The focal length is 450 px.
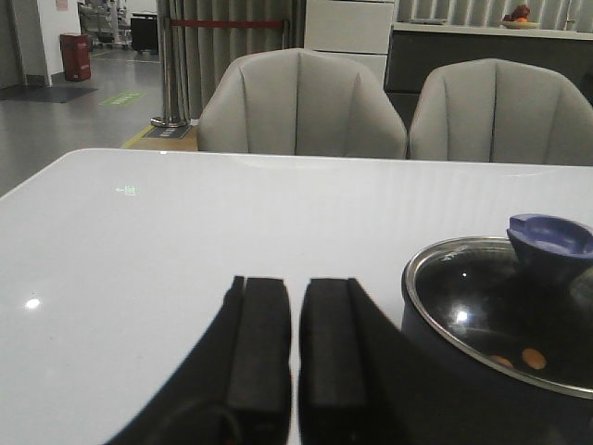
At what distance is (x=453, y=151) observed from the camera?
3.711 feet

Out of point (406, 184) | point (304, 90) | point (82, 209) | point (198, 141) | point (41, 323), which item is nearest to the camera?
point (41, 323)

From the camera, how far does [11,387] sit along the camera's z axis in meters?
0.33

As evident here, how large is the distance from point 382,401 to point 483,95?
119.7cm

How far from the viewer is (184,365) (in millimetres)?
76

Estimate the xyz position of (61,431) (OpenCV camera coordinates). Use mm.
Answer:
(-154, 149, 298)

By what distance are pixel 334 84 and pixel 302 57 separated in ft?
0.37

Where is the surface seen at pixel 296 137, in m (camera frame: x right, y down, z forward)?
(-0.003, -0.159, 1.122)

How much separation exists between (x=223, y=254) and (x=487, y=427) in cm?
47.4

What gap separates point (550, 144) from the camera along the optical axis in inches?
43.84

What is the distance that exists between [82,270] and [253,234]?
7.72 inches

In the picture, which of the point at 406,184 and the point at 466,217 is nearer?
the point at 466,217

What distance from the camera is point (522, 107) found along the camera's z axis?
3.699 feet

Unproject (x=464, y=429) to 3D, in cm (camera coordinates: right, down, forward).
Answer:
(2.3, 3.1, 6.2)

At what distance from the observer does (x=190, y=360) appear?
0.08 metres

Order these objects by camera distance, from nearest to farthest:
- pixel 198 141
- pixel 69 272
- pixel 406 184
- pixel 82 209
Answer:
pixel 69 272, pixel 82 209, pixel 406 184, pixel 198 141

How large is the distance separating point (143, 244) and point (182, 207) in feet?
0.38

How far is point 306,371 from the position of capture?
83 mm

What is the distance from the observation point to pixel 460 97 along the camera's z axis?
3.672 ft

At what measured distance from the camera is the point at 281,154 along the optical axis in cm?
110.7

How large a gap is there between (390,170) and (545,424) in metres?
0.80

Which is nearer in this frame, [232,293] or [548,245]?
[232,293]

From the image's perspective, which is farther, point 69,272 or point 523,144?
point 523,144
